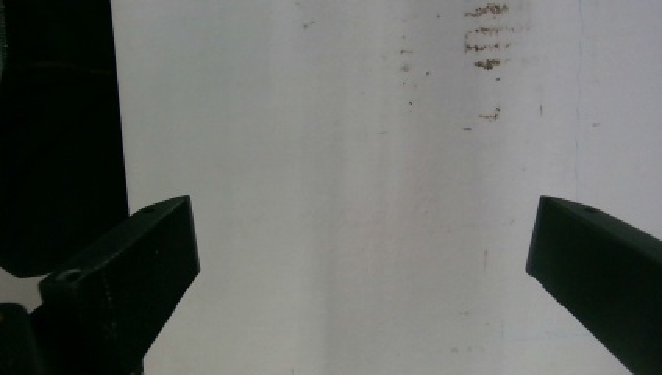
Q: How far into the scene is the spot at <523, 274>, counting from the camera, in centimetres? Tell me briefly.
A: The distance from the camera to the spot at <523, 274> is 23.3 cm.
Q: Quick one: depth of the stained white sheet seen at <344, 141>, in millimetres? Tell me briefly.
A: In camera coordinates, the stained white sheet seen at <344, 141> has a depth of 221 mm.
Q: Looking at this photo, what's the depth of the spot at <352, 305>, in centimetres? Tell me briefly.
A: Looking through the camera, the spot at <352, 305> is about 23.2 cm away.
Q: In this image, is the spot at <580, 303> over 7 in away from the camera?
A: no
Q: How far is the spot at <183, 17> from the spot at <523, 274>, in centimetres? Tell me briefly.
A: The spot at <183, 17> and the spot at <523, 274> are 28.1 cm apart.
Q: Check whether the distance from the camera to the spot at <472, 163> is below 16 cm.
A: no
